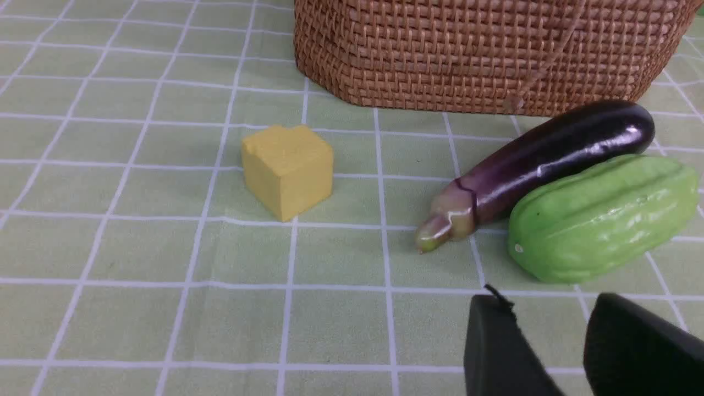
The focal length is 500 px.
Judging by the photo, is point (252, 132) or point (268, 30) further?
point (268, 30)

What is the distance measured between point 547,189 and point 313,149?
0.384 ft

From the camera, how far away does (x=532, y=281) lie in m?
0.25

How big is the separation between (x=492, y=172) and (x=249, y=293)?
0.447ft

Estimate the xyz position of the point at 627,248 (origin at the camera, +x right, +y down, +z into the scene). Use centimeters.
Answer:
(12.4, 2.0, 22.6)

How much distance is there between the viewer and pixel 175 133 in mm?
306

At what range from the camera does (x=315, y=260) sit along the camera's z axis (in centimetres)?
24.9

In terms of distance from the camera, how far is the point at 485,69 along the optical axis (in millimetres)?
318

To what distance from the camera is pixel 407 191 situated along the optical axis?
0.29 metres

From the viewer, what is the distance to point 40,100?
31.6 centimetres

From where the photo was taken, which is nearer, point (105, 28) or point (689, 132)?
point (689, 132)

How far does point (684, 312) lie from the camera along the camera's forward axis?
0.809 ft

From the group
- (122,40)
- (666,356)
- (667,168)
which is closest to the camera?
(666,356)

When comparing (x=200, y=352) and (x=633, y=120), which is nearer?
(x=200, y=352)

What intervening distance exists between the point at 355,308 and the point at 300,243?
4.6 cm

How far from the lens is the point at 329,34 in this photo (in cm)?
31.9

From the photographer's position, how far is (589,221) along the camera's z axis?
0.728 ft

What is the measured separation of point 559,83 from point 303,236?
0.653 ft

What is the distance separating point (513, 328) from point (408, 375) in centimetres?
12.8

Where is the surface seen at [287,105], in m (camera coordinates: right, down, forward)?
(-0.045, -0.066, 0.333)

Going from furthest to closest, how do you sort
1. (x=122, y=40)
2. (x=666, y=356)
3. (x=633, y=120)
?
(x=122, y=40), (x=633, y=120), (x=666, y=356)

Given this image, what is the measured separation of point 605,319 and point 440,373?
116 mm

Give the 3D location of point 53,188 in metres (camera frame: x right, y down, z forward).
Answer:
(-0.162, -0.008, 0.268)
